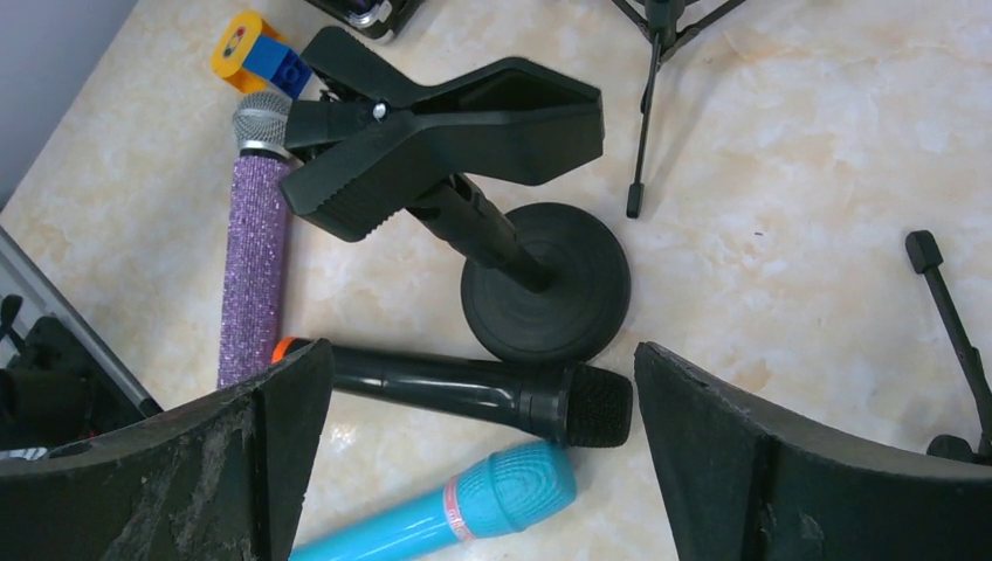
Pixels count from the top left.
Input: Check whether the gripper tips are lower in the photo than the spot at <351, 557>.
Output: No.
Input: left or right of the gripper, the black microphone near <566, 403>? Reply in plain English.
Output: From what I can see, right.
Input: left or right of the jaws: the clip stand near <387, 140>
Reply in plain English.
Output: Left.
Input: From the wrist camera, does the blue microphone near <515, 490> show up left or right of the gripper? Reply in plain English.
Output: Right, that's it.
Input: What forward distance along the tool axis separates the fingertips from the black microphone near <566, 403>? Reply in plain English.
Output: That'd be 0.044 metres.
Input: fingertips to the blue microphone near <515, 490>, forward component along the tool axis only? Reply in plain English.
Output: About 0.010 metres, forward only.
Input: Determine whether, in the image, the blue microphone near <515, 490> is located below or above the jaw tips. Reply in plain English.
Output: The blue microphone near <515, 490> appears below the jaw tips in the image.
